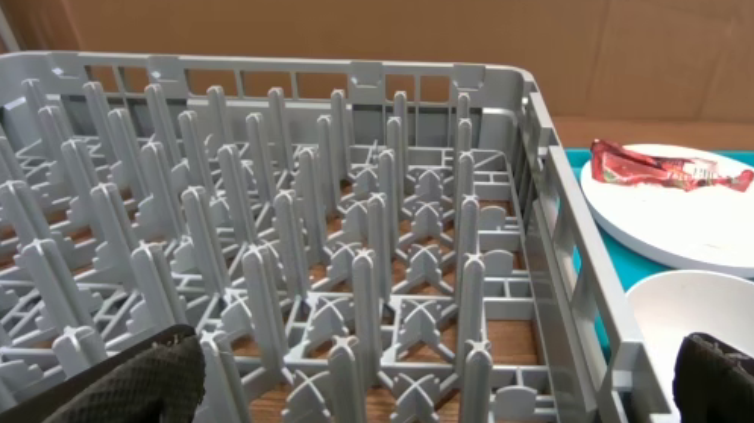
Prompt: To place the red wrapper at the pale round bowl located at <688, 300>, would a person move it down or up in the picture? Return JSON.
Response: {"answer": "down"}

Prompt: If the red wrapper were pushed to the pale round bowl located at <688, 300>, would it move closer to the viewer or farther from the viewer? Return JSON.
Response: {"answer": "closer"}

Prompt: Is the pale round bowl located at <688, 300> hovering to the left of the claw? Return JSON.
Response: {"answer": false}

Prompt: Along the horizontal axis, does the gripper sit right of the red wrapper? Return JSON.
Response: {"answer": false}

